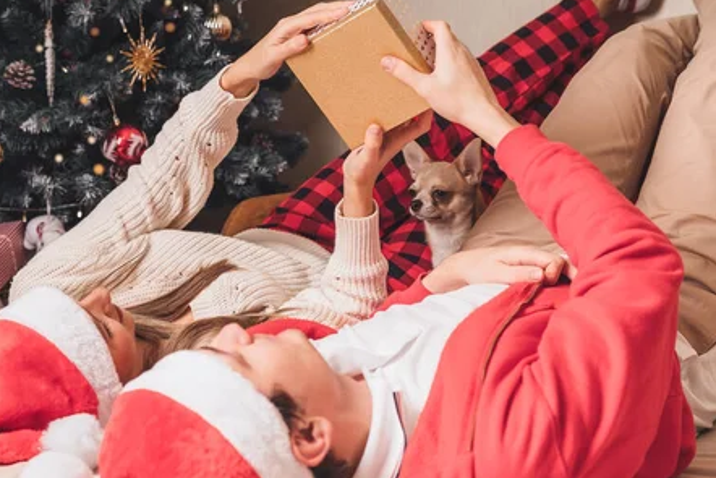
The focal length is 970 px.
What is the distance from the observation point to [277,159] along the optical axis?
258 cm

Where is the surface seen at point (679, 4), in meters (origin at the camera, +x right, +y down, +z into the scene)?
(0.83, -0.61, 2.53)

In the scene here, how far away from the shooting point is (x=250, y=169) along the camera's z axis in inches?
99.8

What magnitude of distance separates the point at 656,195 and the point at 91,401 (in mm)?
978

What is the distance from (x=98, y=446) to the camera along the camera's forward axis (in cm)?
99

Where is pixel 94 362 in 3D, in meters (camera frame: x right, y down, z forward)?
(-0.31, 0.15, 1.14)

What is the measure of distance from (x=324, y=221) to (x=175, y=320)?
54 cm

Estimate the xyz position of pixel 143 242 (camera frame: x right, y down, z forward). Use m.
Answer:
(-0.39, 0.01, 1.75)

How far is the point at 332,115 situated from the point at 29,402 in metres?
0.60

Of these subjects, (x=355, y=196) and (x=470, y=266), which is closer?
(x=470, y=266)

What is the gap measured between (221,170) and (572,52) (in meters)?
0.93

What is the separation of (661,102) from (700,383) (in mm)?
725

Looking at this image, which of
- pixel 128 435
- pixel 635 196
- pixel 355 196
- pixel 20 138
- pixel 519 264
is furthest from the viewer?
pixel 20 138

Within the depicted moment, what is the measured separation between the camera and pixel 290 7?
3221 mm

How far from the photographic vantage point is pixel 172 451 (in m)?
0.81

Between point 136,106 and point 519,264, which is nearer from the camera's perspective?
point 519,264

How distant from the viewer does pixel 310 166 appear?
3273mm

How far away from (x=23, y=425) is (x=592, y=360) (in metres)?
0.63

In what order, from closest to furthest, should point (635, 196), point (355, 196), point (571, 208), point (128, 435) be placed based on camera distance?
point (128, 435) < point (571, 208) < point (355, 196) < point (635, 196)

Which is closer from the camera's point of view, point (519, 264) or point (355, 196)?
point (519, 264)

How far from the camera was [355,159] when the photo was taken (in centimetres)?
149

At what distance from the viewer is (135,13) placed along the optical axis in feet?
7.76

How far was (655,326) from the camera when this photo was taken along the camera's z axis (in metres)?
0.94
